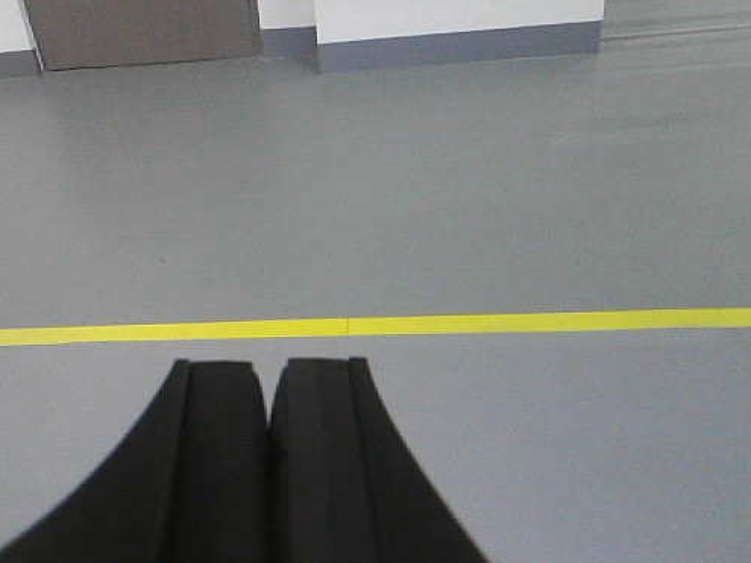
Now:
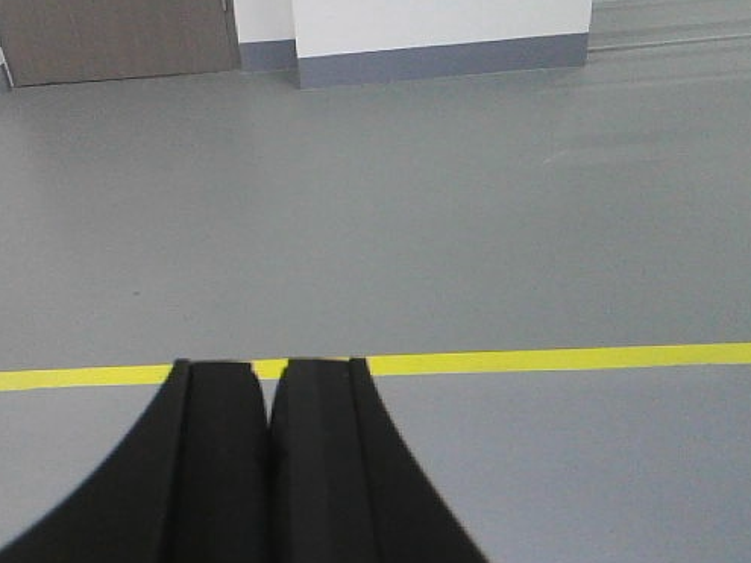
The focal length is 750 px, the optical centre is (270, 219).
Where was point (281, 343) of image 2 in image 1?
[299, 305]
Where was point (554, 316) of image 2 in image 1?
[559, 283]
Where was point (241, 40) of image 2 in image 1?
[263, 27]
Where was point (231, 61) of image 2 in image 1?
[253, 47]
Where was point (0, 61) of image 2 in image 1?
[32, 46]
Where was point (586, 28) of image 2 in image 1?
[599, 16]
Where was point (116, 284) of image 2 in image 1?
[143, 251]
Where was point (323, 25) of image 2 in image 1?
[343, 12]
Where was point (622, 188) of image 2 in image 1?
[630, 168]
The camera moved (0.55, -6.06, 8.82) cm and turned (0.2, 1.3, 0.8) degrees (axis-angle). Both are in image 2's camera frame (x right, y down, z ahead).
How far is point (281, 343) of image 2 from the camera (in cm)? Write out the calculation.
In image 1: (299, 305)
Lens distortion: small
With the camera's turn undone = (299, 305) rotated by (-0.2, -1.3, -0.8) degrees = (283, 307)
Parallax in y = 307 - 343 = -36 px
Pixels from centre = 307 - 219 = 88 px
Depth = (focal length * move down - pixels from centre * move ahead) / parallax = (750 * (-6.06) - 88 * 8.82) / (-36) = (-4545 - 776.16) / (-36) = -5321.16 / (-36) = 147.8 cm
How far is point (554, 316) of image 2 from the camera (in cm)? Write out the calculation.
In image 1: (559, 283)
Lens distortion: small
With the camera's turn undone = (559, 283) rotated by (-0.2, -1.3, -0.8) degrees = (541, 281)
Parallax in y = 281 - 316 = -35 px
Pixels from centre = 281 - 219 = 62 px
Depth = (focal length * move down - pixels from centre * move ahead) / parallax = (750 * (-6.06) - 62 * 8.82) / (-35) = (-4545 - 546.84) / (-35) = -5091.84 / (-35) = 145.5 cm
